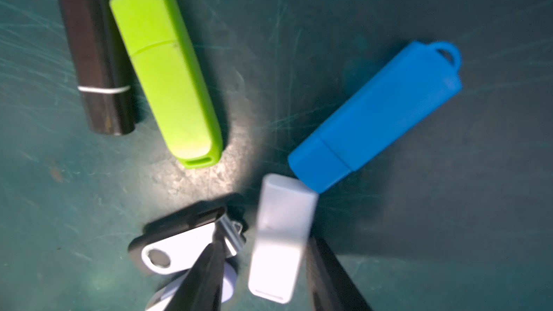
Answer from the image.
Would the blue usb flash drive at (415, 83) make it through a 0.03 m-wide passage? yes
